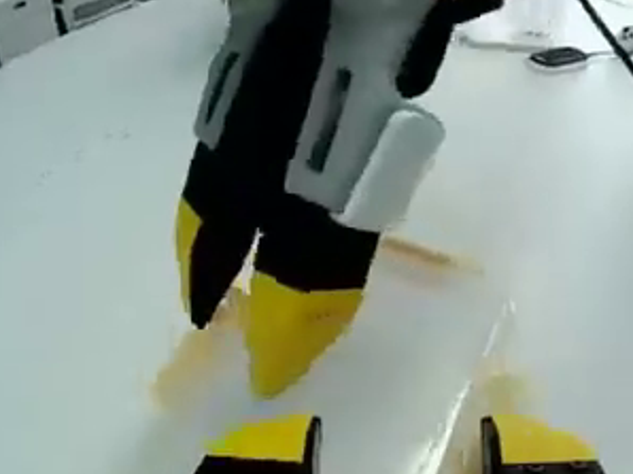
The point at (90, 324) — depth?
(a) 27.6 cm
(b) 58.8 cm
a
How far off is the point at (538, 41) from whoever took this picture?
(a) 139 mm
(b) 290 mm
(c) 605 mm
c
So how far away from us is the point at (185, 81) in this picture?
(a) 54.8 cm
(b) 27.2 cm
a
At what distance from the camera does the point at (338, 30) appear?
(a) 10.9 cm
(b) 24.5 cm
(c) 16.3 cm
a
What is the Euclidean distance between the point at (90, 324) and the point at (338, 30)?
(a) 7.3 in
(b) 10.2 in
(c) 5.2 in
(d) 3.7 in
b
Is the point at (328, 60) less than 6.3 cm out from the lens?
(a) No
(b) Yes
a
